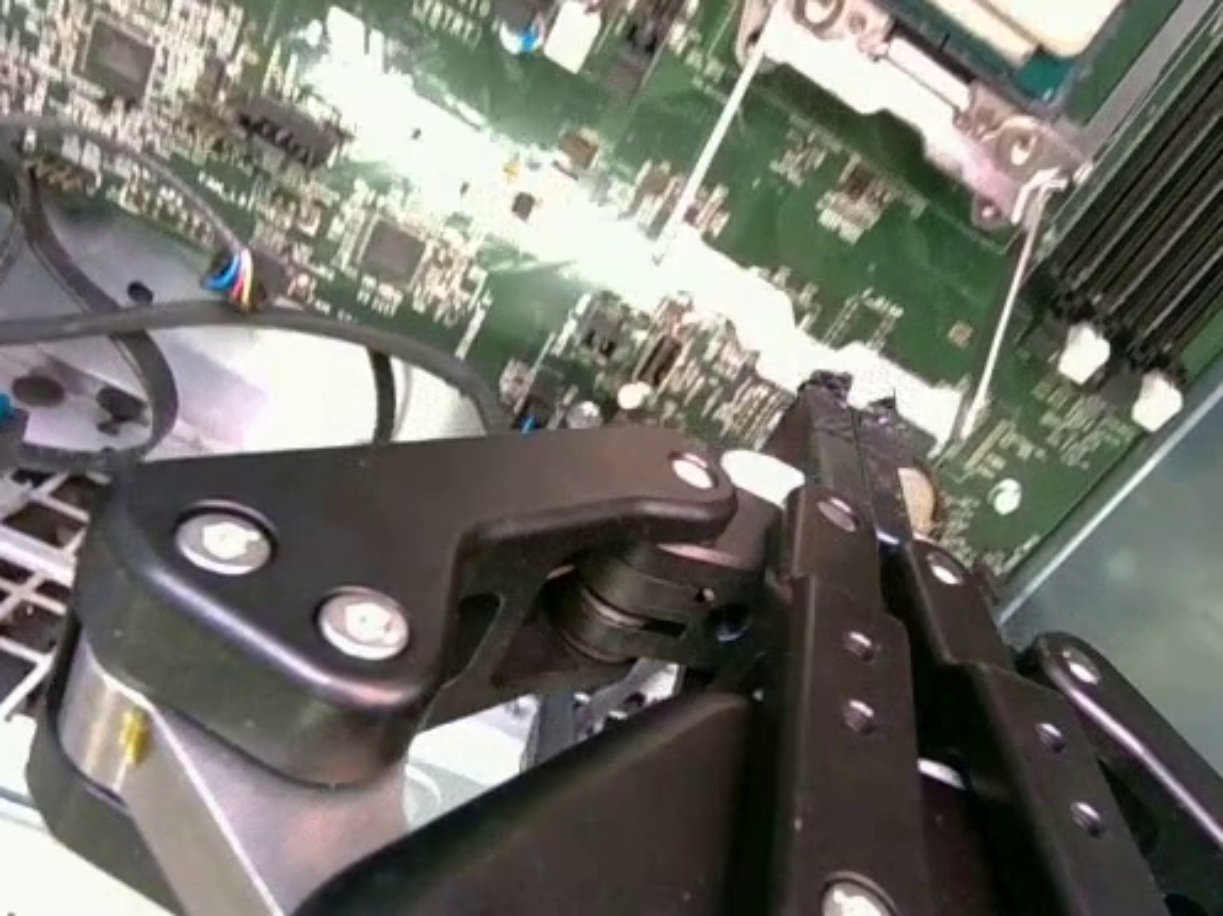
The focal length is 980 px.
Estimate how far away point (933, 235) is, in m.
0.201
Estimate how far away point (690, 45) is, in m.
0.182
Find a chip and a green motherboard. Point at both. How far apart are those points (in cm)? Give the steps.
Chip: at (119, 60), depth ≈ 18.4 cm
Green motherboard: at (456, 188), depth ≈ 19.6 cm
Gap across the image ≈ 6.4 cm
Depth gap = 19.6 − 18.4 = 1.2 cm
Total distance = √(gap across the image² + depth gap²) = √(6.4² + 1.2²) = 6.5 cm
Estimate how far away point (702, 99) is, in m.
0.187
